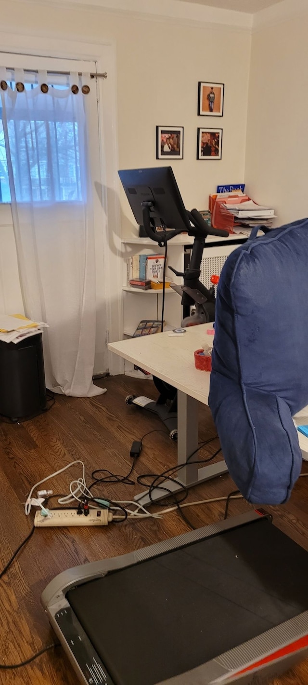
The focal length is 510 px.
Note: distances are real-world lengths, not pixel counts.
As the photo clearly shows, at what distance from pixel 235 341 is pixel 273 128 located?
9.01 feet

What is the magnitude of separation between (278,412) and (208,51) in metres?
3.03

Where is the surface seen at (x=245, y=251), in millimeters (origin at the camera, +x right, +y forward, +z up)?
(231, 1296, 229)

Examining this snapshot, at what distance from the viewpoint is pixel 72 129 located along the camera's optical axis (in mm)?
3004

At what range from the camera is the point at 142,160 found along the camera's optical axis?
336cm

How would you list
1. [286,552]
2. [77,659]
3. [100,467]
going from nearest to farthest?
[77,659]
[286,552]
[100,467]

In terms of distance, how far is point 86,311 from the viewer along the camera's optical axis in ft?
10.8

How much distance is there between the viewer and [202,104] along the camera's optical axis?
3.50 metres

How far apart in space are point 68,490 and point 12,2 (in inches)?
101

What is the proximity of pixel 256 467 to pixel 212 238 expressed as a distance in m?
2.51

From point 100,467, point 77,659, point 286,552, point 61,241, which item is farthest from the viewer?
point 61,241

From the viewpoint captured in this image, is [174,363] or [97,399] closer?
[174,363]

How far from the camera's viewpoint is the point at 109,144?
3207 millimetres

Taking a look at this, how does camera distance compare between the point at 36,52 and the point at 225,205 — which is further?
the point at 225,205

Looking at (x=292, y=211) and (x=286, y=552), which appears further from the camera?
(x=292, y=211)

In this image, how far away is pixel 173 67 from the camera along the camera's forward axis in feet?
10.9

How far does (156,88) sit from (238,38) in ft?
2.59

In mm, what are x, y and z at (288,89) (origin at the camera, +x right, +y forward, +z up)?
(886, 3371, 1664)

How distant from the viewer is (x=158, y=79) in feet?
10.8

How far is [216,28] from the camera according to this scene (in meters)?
3.44

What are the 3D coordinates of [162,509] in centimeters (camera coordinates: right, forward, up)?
(4, 217, -70)

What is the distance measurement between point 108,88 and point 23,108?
59cm

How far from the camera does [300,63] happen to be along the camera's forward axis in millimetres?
3246
